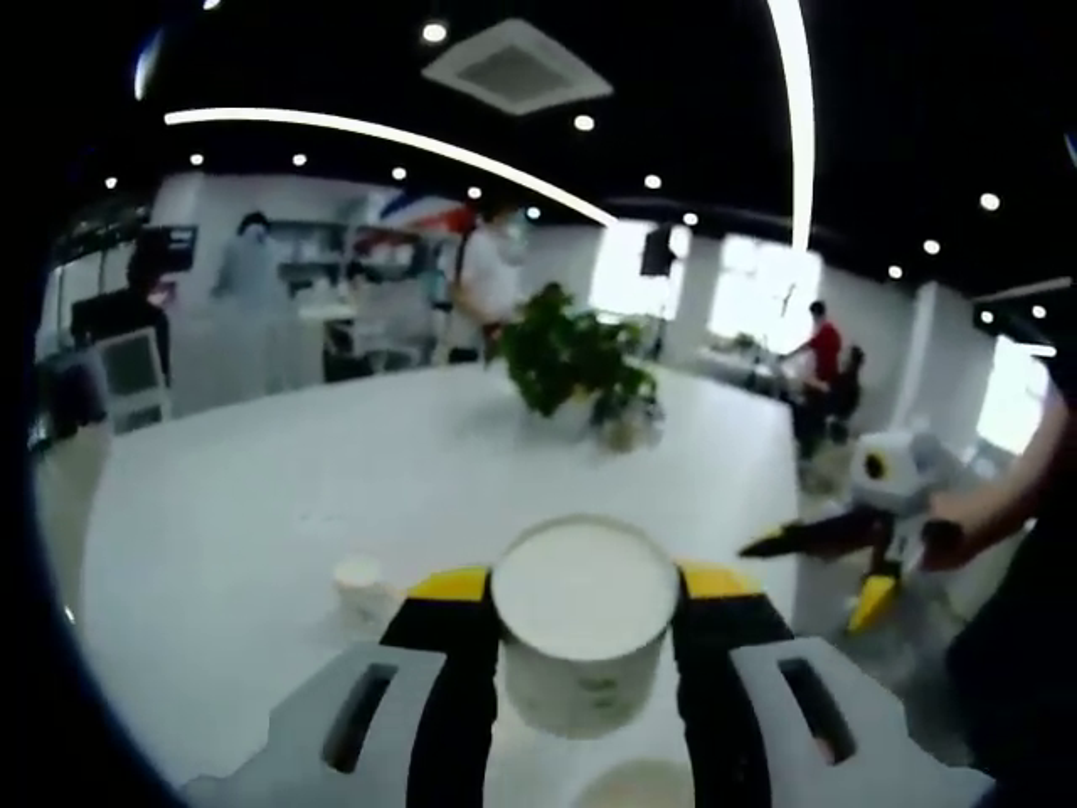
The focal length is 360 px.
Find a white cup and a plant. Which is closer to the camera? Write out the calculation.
White cup: at (584, 623), depth ≈ 8.2 cm
Plant: at (571, 359), depth ≈ 69.0 cm
Comparison: 8.2 < 69.0
Answer: white cup
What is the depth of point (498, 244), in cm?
141.0
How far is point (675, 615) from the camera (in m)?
0.087
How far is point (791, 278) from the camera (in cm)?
410.7
